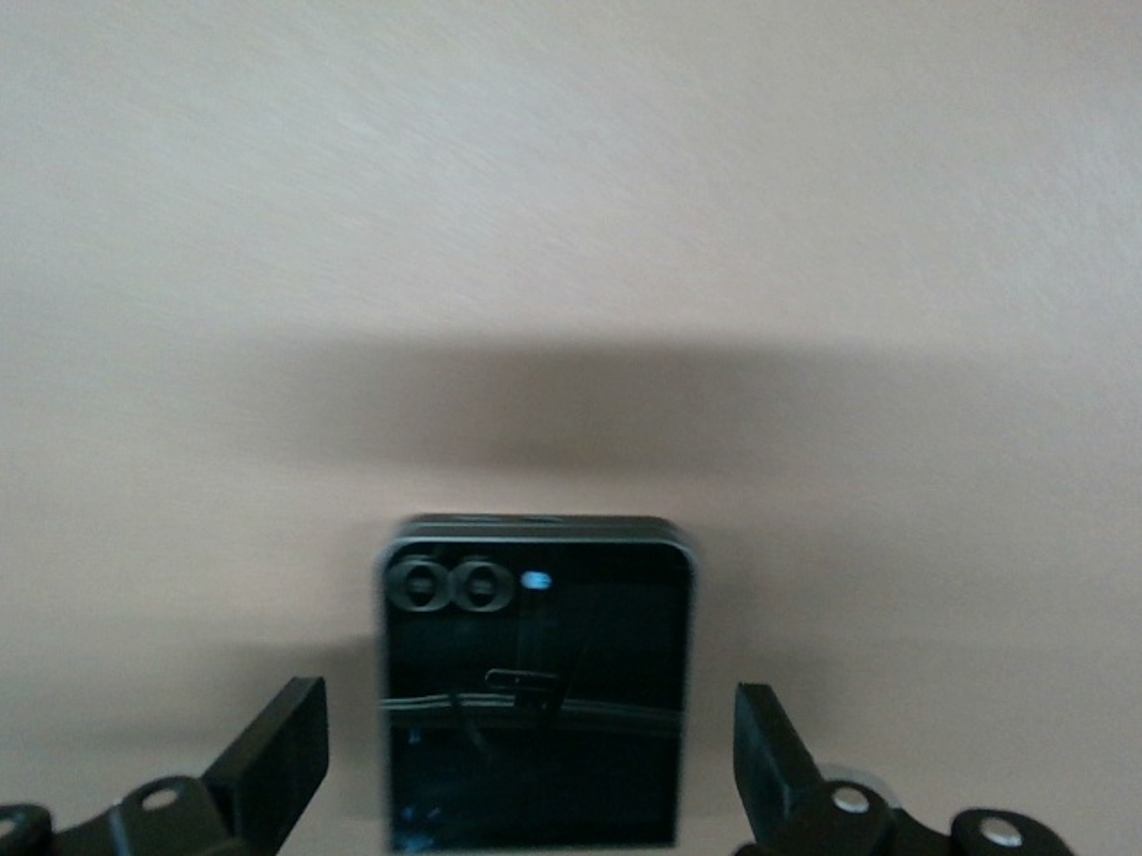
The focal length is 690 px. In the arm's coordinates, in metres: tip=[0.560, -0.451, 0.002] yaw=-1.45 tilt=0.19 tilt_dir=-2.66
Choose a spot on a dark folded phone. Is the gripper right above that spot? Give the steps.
Dark folded phone: at (534, 705)
Where the gripper would land: (533, 697)
Offset right in the image ≈ 0.000 m
Offset up in the image ≈ 0.004 m
Image right, in the arm's axes = (cos(yaw), sin(yaw)) = (cos(-1.45), sin(-1.45)) = (0.121, -0.993)
Image up, in the arm's axes = (-sin(yaw), cos(yaw)) = (0.993, 0.121)
Move = offset right · image right + offset up · image up = 0.000 · (0.121, -0.993) + 0.004 · (0.993, 0.121) = (0.004, 0.000) m
New position = tip + move = (0.560, -0.451) + (0.004, 0.000) = (0.564, -0.451) m
Distance to move = √(0.004² + 0.000²) = 0.004 m
Lined up (within 0.02 m)? 0.004 < 0.02, so yes
